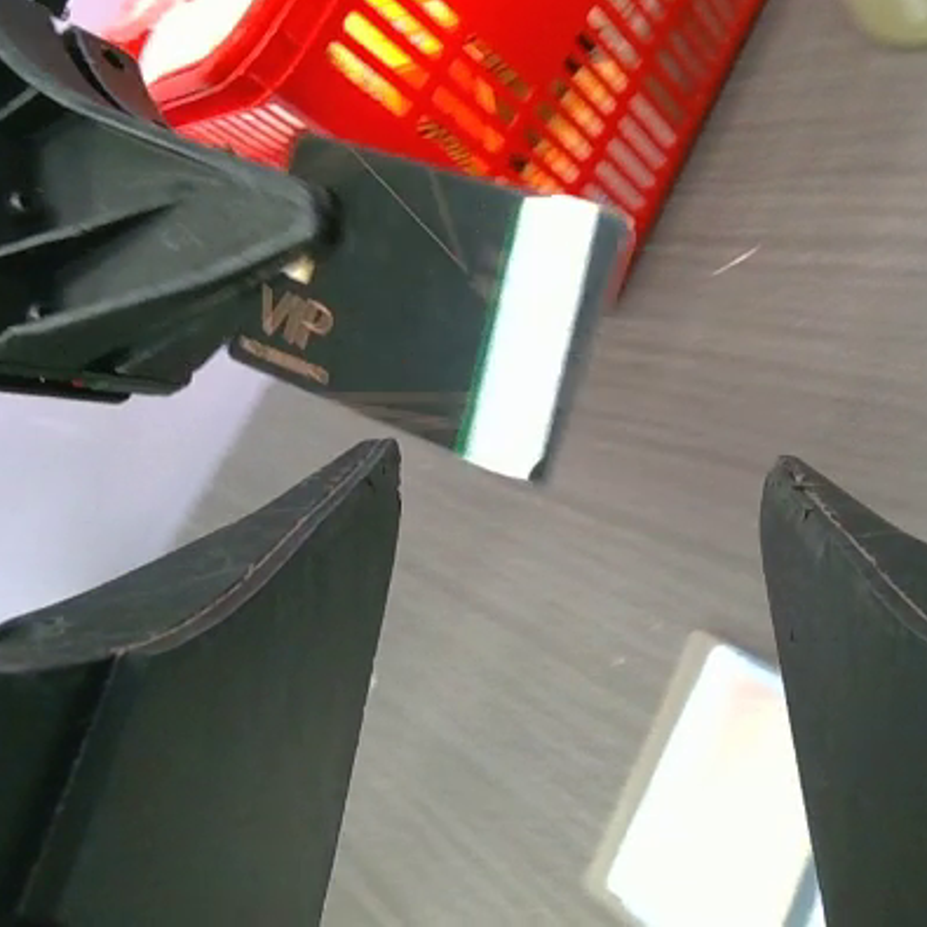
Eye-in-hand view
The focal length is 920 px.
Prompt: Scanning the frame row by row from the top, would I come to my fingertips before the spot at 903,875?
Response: yes

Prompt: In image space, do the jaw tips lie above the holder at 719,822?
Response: yes

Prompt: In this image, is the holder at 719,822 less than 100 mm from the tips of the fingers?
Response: no

